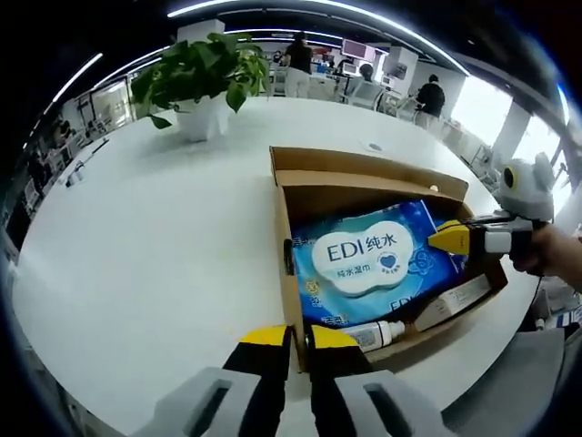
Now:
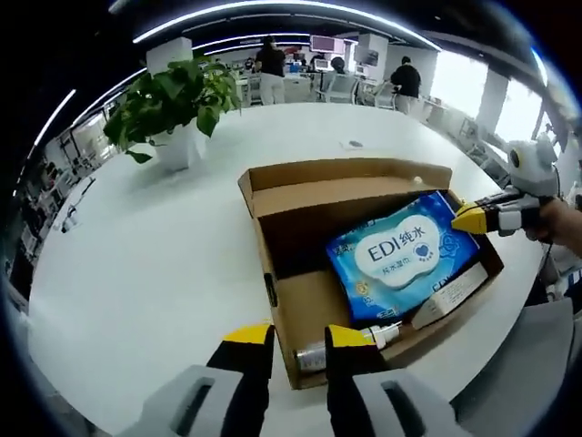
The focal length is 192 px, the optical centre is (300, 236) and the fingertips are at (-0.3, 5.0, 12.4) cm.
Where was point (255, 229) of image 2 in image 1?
[277, 200]
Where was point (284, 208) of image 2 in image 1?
[310, 182]
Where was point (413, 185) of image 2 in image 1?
[431, 190]
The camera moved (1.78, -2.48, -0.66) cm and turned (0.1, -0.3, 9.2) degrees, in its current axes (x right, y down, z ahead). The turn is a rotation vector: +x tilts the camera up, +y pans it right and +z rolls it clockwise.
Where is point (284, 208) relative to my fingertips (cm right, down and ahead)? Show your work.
Match in image 1: (310, 182)
Lens distortion: small
Corrected for the turn = (310, 182) rotated by (-0.1, 0.3, -9.2) degrees = (302, 181)
Shift in y = 181 - 208 = -27 px
Pixels from centre = 181 - 236 = -55 px
Depth = (focal length * move down - pixels from centre * move ahead) / shift = (192 * (-2.48) - (-55) * (-0.66)) / (-27) = (-476.16 - 36.3) / (-27) = -512.46 / (-27) = 19.0 cm
Right of the camera = (x - centre x) * depth / focal length = (284 - 300) * 19.0 / 192 = -1.6 cm
Down from the camera = (y - centre y) * depth / focal length = (208 - 236) * 19.0 / 192 = -2.8 cm
From the fingertips = (right, down, depth) - fingertips = (-1.6, -2.8, 19.0) - (-0.3, 5.0, 12.4) = (-1.3, -7.8, 6.6) cm
Would the fingertips close on that exact spot? no
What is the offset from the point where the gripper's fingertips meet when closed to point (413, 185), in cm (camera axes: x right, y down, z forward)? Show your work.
Match in image 1: (431, 190)
Lens distortion: too large to triangulate
Depth ≈ 25.8 cm
Right of the camera ≈ 17.8 cm
Down from the camera ≈ -8.1 cm
From the fingertips = (right, down, depth) - fingertips = (17.8, -8.1, 25.8) - (-0.3, 5.0, 12.4) = (18.1, -13.1, 13.4) cm
Would the fingertips close on that exact spot? no
